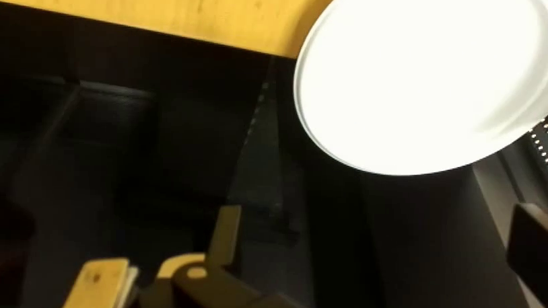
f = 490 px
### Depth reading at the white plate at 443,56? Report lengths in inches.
It's 11.3 inches away.

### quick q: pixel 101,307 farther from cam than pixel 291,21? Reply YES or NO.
NO

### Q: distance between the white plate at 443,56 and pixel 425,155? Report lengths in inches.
Somewhere around 3.1 inches.

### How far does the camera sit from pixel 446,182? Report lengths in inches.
14.7 inches or so.

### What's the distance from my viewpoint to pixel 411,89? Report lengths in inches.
Its depth is about 12.0 inches.

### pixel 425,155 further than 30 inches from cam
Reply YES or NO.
NO

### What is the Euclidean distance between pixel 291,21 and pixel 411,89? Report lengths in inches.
Estimated: 3.5 inches.

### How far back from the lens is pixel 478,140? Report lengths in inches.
Close to 13.1 inches.

